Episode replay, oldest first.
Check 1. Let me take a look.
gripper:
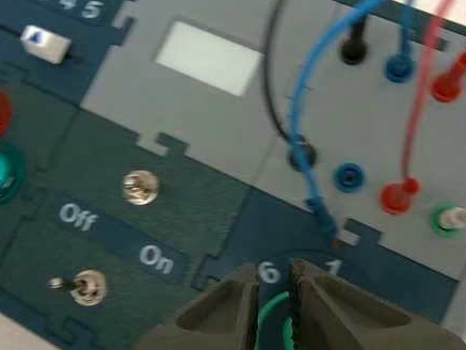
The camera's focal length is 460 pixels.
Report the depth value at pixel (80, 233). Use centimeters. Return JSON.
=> {"value_cm": 22.1}
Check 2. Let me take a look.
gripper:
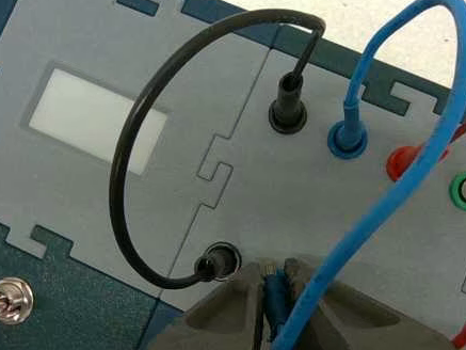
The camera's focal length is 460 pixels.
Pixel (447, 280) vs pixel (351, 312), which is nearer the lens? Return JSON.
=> {"value": "pixel (351, 312)"}
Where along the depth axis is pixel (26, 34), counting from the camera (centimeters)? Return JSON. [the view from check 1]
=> {"value_cm": 23.1}
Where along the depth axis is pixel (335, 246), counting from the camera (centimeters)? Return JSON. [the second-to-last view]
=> {"value_cm": 19.8}
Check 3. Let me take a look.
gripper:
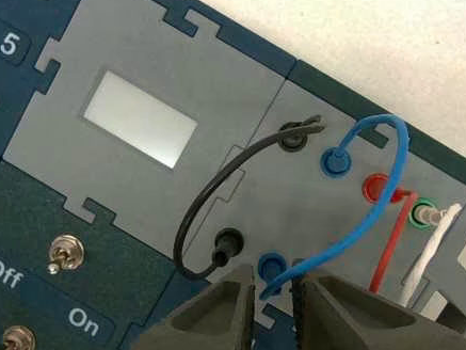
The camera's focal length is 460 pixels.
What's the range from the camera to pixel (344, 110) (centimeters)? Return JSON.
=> {"value_cm": 20.2}
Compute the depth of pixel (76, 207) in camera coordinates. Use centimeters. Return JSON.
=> {"value_cm": 21.7}
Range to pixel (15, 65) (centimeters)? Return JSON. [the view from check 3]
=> {"value_cm": 21.5}
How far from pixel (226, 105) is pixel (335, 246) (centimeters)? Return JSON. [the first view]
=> {"value_cm": 8.3}
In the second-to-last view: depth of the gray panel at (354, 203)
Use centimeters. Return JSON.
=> {"value_cm": 15.5}
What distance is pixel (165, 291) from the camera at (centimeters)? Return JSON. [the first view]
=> {"value_cm": 20.8}
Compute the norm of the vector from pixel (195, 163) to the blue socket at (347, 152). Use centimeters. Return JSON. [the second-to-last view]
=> {"value_cm": 5.3}
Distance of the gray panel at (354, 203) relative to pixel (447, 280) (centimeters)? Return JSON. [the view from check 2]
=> {"value_cm": 4.0}
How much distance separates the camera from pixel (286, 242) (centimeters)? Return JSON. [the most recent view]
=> {"value_cm": 20.8}
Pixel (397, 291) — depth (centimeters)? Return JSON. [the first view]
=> {"value_cm": 19.0}
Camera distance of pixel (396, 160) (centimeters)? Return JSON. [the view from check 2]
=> {"value_cm": 15.3}
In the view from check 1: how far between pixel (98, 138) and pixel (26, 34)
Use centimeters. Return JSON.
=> {"value_cm": 6.3}
